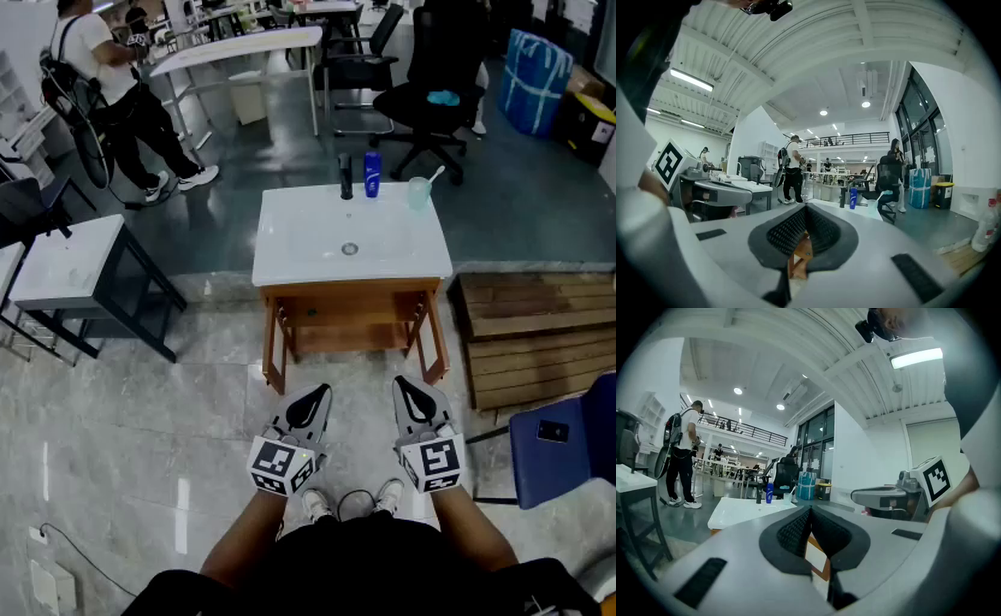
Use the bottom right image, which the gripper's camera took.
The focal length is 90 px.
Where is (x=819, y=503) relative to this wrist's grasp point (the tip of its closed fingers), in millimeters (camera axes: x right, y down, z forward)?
(284, 1156, 2331)

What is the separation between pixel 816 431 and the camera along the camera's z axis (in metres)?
4.858

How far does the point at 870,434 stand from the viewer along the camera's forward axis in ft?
7.513

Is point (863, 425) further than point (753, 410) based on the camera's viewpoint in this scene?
No

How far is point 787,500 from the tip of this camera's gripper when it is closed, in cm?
73.2

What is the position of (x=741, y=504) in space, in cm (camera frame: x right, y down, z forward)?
(-51.1, 32.4, 55.3)

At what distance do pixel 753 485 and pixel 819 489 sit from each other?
202.8 cm

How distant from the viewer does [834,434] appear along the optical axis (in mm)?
3349

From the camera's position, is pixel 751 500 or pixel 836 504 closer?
pixel 751 500

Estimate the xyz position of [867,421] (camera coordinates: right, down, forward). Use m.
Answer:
(1.740, -1.209, 2.341)

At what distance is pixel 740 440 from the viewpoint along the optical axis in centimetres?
468.6

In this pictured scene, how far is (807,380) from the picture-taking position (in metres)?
3.640

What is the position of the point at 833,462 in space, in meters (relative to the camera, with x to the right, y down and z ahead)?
(0.886, 0.031, 3.192)

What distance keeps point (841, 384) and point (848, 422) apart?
68.59 inches

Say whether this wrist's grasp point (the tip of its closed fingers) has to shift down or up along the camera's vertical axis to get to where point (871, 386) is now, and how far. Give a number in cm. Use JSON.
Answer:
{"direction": "up", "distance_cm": 155.5}

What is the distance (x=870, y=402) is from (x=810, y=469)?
3710 mm

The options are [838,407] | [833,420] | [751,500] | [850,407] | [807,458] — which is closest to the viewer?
[751,500]

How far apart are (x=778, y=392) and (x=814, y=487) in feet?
18.264

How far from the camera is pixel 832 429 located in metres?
4.017

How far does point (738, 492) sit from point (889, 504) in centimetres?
292.8

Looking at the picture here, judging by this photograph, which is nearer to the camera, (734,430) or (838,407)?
(838,407)

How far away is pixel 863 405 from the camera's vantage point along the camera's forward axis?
6.085 ft

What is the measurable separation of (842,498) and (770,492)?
97.60 inches

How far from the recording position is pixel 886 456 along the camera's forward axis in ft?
6.246

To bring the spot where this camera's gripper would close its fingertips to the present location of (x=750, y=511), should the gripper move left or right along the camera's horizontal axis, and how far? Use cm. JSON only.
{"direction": "left", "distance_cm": 41.4}

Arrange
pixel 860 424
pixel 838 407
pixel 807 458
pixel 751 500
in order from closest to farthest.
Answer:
pixel 751 500 < pixel 860 424 < pixel 838 407 < pixel 807 458

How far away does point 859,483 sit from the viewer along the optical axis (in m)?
2.368
